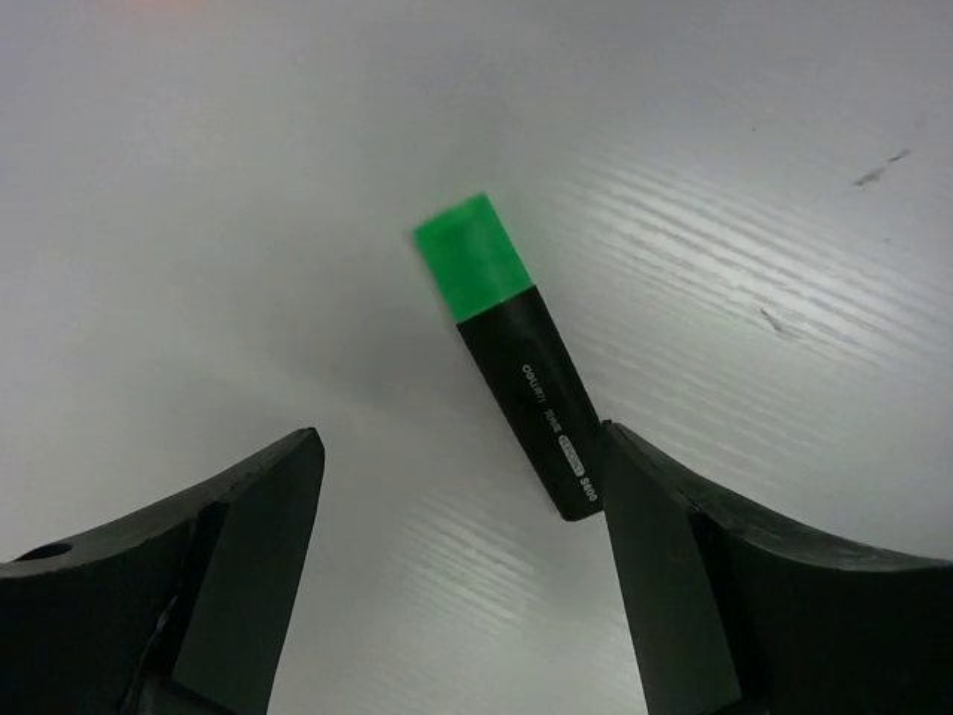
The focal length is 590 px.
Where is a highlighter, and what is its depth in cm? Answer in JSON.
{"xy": [487, 289], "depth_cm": 17.9}
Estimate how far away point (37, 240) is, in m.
0.197
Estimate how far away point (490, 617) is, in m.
0.201
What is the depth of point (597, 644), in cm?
19.9
